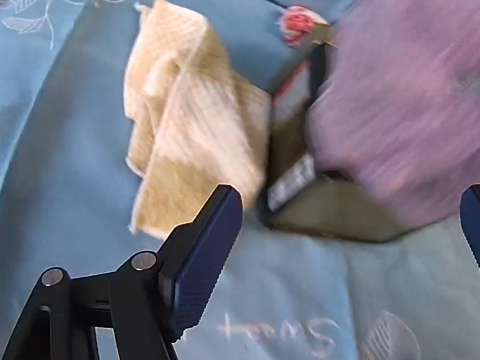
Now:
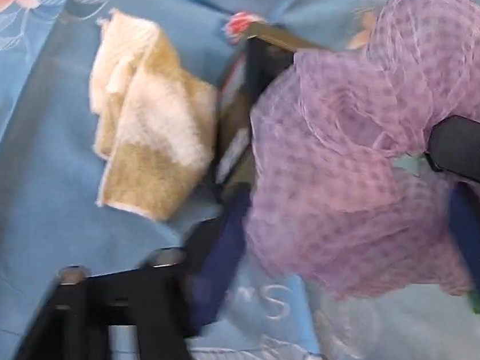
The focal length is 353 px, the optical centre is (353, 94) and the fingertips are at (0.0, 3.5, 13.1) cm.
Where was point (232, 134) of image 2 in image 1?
[293, 157]
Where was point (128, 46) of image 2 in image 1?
[170, 39]
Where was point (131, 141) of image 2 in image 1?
[171, 156]
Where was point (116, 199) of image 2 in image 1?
[151, 224]
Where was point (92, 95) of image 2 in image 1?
[127, 95]
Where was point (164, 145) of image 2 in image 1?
[210, 163]
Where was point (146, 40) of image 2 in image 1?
[192, 34]
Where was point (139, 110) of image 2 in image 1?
[182, 119]
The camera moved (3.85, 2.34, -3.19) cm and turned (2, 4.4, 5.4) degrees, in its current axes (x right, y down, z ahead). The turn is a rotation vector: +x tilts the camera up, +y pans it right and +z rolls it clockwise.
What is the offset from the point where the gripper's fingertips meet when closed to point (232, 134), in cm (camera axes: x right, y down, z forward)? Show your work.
Match in image 1: (293, 157)
Lens distortion: small
Without the rotation = (293, 157) rotated by (-2, -4.4, -5.4) degrees = (271, 178)
Parallax in y = 178 - 134 = 44 px
Pixels from centre = 178 - 94 = 84 px
Depth = (focal length * move down - pixels from centre * move ahead) / parallax = (353 * 2.34 - 84 * (-3.19)) / 44 = (826.02 - (-267.96)) / 44 = 1093.98 / 44 = 24.9 cm
Right of the camera ≈ -8.9 cm
Down from the camera ≈ 2.9 cm
From the fingertips = (right, down, depth) - fingertips = (-8.9, 2.9, 24.9) - (0.0, 3.5, 13.1) = (-8.9, -0.6, 11.8) cm
Between the fingers? no
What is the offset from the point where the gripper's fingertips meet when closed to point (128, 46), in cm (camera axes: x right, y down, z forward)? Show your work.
Match in image 1: (170, 39)
Lens distortion: too large to triangulate
Depth by eye ≈ 26.9 cm
Right of the camera ≈ -20.2 cm
Down from the camera ≈ -4.4 cm
From the fingertips = (right, down, depth) - fingertips = (-20.2, -4.4, 26.9) - (0.0, 3.5, 13.1) = (-20.2, -7.9, 13.8) cm
Between the fingers? no
